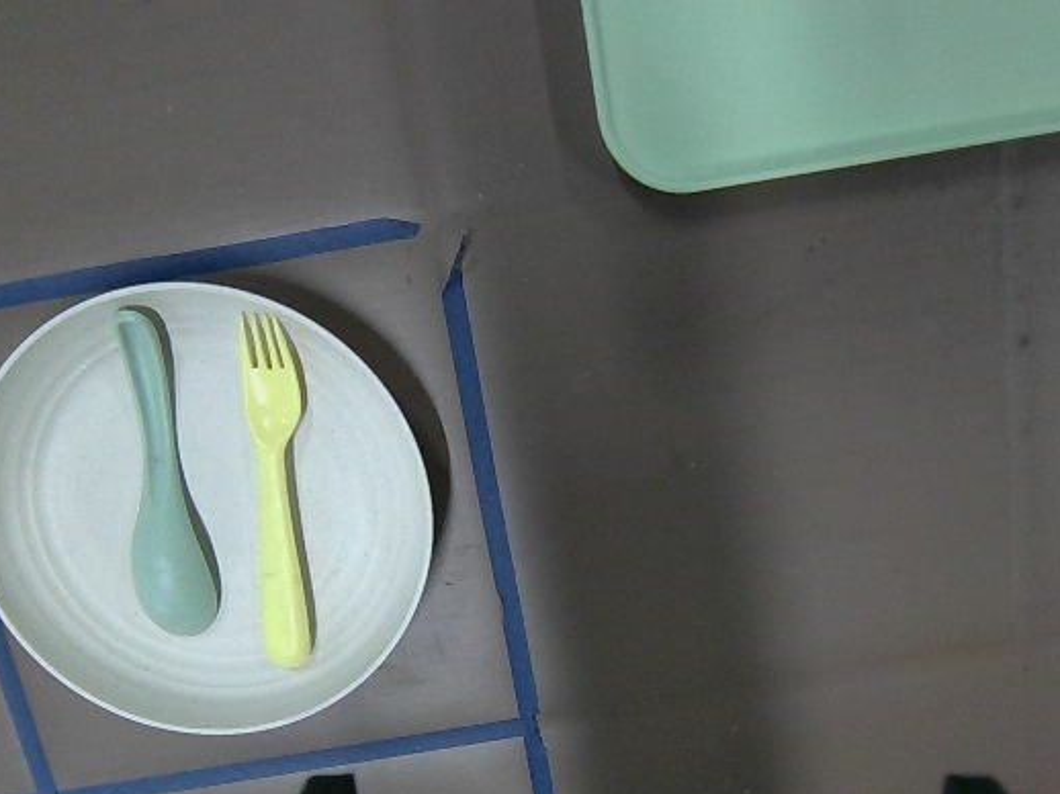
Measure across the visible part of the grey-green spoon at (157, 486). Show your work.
Physical span ≈ 15.1 cm
Edges: (122, 310), (187, 635)
Span in pixels = √((187 − 122)² + (635 − 310)²) = 331 px
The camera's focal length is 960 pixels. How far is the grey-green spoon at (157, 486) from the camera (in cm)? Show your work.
Depth = focal length × physical span / span in pixels = 960 × 15.1 / 331 = 43.8 cm
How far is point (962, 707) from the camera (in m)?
0.474
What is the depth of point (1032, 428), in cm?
43.7
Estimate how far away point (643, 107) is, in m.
0.395
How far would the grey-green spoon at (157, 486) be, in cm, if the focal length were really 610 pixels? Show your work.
Depth = focal length × physical span / span in pixels = 610 × 15.1 / 331 = 27.8 cm
